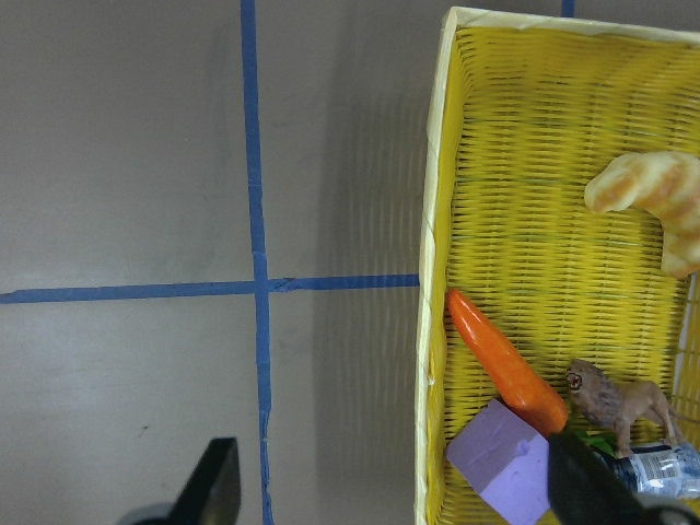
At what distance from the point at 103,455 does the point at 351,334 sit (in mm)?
215

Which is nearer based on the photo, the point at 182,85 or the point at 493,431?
the point at 182,85

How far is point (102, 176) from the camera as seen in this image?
1.168 ft

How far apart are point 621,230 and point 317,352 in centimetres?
26.3

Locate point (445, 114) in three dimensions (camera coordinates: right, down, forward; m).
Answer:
(0.060, -0.095, 0.321)

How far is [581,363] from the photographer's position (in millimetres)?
411

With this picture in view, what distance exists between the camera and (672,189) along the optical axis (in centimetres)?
36.6

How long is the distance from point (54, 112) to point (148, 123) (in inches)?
2.44

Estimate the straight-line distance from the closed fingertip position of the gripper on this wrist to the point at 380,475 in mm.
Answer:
293

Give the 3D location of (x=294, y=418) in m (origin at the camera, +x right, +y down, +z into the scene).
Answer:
(-0.045, 0.124, 0.409)

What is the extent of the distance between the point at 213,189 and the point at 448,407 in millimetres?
250

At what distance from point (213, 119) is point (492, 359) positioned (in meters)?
0.269

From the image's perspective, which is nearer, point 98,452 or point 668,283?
point 98,452

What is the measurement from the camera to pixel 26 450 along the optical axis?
0.387m

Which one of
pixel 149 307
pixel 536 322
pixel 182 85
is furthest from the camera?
pixel 536 322

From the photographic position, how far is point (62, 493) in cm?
39.7

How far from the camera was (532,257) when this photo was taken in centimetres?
40.2

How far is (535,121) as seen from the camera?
1.254ft

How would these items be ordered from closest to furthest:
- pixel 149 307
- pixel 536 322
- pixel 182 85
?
pixel 182 85 → pixel 149 307 → pixel 536 322

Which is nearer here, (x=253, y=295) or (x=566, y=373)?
(x=253, y=295)

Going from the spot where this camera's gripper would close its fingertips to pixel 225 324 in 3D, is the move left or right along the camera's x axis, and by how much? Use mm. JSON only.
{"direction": "left", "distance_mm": 108}

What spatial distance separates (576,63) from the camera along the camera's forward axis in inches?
14.06

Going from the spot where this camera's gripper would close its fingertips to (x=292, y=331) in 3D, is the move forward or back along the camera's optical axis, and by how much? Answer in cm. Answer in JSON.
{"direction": "forward", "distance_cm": 23.4}

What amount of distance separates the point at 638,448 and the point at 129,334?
0.418m

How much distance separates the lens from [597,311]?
1.378 ft

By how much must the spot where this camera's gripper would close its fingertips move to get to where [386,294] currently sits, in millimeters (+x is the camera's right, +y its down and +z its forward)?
(16, -34, 238)

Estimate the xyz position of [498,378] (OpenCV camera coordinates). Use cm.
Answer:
(11.3, 8.8, 39.0)
